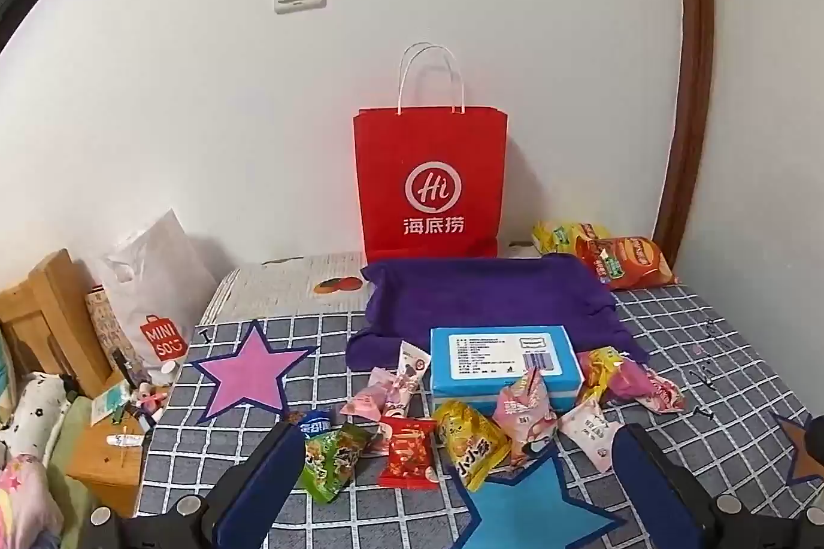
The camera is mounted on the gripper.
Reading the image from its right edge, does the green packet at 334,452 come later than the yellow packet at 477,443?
yes

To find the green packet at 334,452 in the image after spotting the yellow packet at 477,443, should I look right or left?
left

